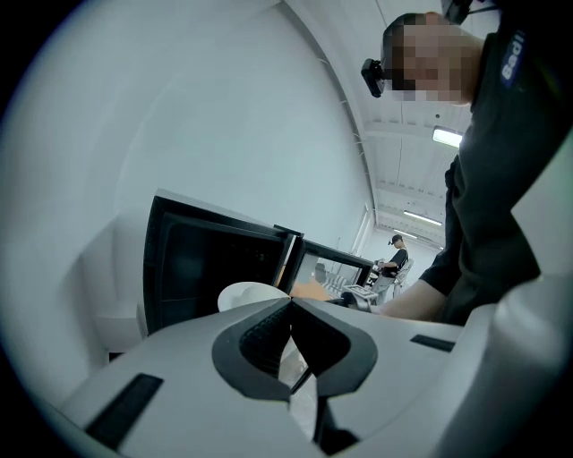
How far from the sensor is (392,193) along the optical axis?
111.51 inches

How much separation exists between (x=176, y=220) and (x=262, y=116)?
2.904 ft

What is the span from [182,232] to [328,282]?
0.56m

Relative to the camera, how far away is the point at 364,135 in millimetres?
1566

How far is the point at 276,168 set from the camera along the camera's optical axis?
93.0 centimetres

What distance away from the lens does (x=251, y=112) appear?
2.131 feet

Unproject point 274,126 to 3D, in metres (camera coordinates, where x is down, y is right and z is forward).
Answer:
(-0.708, -0.089, 0.797)

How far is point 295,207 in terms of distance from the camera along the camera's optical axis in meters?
1.21

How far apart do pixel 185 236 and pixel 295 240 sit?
38.2cm

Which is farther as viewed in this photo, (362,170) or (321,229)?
(362,170)

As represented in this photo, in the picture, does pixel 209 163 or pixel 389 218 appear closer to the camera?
pixel 209 163

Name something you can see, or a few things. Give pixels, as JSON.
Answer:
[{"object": "plate", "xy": [246, 296]}]

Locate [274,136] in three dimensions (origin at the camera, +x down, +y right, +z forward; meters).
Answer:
(-0.644, -0.089, 0.826)

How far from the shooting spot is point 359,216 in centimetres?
286.5

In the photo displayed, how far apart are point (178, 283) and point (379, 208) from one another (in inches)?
183.21

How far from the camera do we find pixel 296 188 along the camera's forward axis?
1.15 meters

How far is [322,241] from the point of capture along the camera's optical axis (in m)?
1.82

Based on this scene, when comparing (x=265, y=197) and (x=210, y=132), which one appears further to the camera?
(x=265, y=197)
